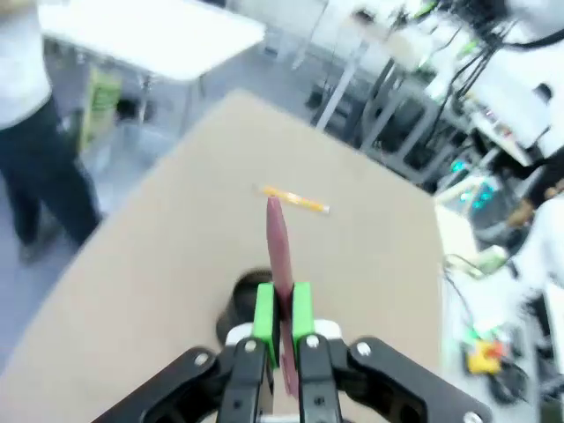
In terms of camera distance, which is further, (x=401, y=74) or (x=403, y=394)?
(x=401, y=74)

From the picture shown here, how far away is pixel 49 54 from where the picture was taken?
2.006 metres

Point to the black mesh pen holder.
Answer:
[241,304]

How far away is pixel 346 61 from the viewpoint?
355.6 centimetres

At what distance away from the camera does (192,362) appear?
0.315ft

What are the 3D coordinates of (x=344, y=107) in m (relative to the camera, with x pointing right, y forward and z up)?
(0.565, 2.807, 1.011)

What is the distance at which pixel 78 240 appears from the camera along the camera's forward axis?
96.8cm

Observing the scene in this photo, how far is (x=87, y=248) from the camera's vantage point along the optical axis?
0.393 metres

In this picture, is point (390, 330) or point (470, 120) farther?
point (470, 120)

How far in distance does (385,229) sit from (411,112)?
2.445m

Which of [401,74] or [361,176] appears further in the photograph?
[401,74]

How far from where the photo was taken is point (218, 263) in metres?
0.463

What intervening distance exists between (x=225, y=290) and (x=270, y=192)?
221mm

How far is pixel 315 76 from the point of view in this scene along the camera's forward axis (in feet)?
10.997

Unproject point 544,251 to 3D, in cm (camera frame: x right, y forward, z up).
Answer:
(62.0, 57.6, -8.1)

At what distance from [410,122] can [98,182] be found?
100.72 inches

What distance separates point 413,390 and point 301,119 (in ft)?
8.890

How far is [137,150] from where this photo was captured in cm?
174.0
